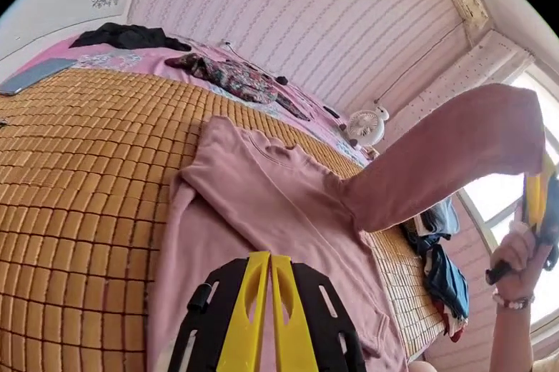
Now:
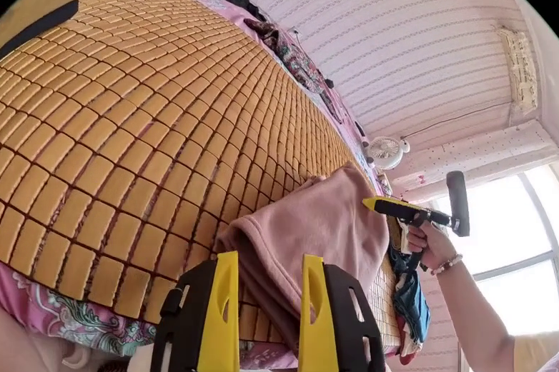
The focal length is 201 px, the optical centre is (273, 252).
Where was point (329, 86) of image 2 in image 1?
[283, 84]
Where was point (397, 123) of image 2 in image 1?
[365, 89]
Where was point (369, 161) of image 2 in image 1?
[354, 144]
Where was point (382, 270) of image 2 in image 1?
[404, 263]
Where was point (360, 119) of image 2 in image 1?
[328, 101]
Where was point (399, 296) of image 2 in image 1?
[431, 280]
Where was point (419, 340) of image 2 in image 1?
[463, 316]
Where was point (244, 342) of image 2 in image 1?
out of view
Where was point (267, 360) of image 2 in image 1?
out of view
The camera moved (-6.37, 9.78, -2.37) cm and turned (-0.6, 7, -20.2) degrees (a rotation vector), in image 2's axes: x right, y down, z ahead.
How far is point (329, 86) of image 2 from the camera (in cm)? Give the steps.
Same point in image 1: (283, 84)
Lens distortion: too large to triangulate
Estimated depth ≈ 97.9 cm
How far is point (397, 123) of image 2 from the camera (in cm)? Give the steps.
Same point in image 1: (365, 89)
Lens distortion: too large to triangulate
Estimated depth ≈ 142.1 cm
